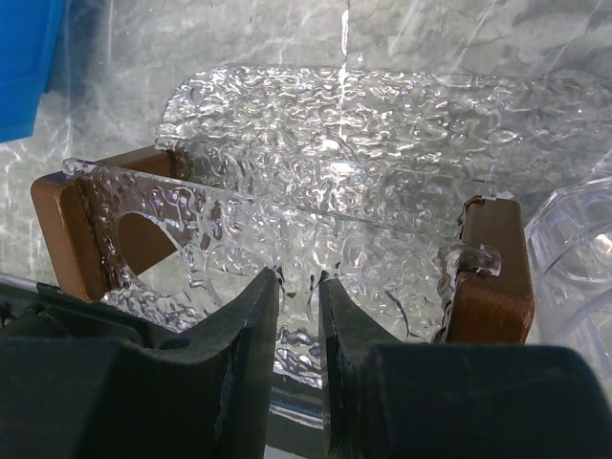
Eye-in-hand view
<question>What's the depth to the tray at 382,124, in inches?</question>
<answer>7.4 inches</answer>
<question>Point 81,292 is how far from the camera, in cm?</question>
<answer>16.8 centimetres</answer>
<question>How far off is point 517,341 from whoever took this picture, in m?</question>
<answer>0.104 metres</answer>
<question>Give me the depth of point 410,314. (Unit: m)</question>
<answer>0.132 metres</answer>
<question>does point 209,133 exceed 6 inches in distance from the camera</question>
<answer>yes</answer>
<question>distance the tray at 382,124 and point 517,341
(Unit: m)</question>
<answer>0.121 metres</answer>
